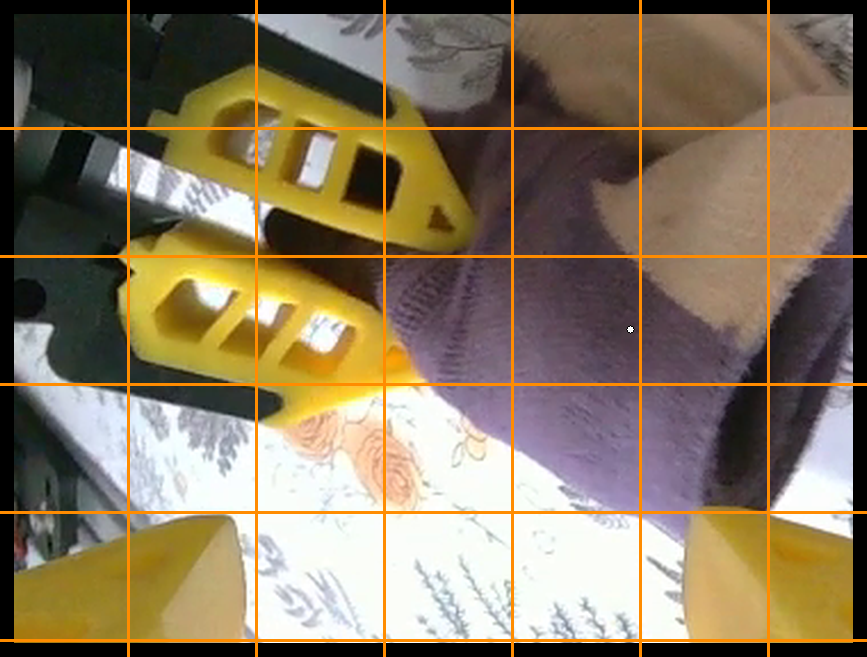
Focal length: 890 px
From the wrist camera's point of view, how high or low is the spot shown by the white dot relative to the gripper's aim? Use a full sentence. The up/down move of the end effector in its own frame that lines it up with the spot shown by the white dot is 5 mm up.
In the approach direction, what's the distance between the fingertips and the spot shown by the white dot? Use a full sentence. In the pointing direction, the distance still to close between the jaws and the spot shown by the white dot is 35 mm.
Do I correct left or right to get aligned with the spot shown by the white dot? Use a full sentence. With respect to the fingers, the spot shown by the white dot is located on the right.
